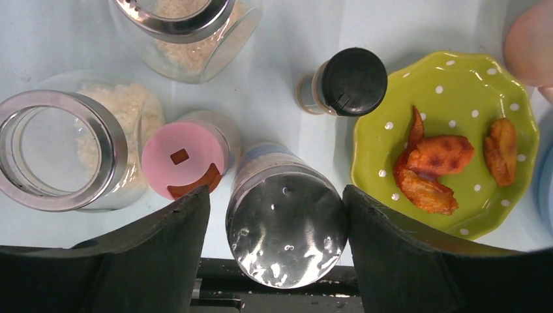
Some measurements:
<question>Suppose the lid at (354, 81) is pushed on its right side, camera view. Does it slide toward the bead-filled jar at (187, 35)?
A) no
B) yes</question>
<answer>B) yes</answer>
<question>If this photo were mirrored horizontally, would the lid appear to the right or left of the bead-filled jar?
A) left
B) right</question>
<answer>A) left</answer>
